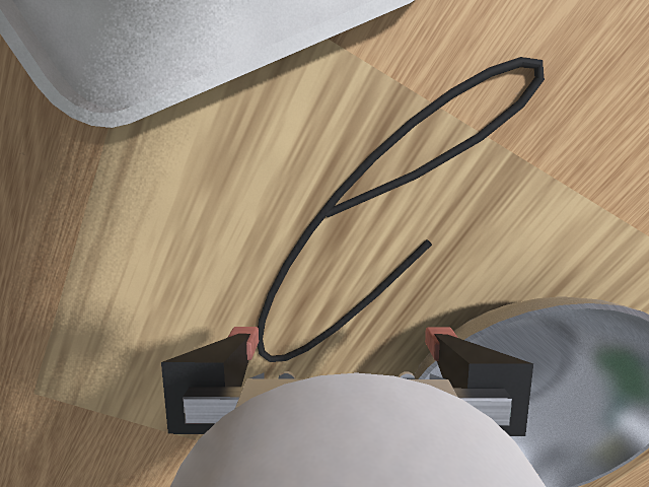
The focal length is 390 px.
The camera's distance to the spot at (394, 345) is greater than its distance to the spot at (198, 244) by 3.8 centimeters.
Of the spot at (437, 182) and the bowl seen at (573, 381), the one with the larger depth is the bowl seen at (573, 381).
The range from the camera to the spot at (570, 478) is 25.0 centimeters.
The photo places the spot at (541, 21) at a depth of 16.1 centimeters.
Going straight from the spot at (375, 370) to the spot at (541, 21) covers 20.3 centimeters.
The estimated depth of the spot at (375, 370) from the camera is 25.1 centimeters.
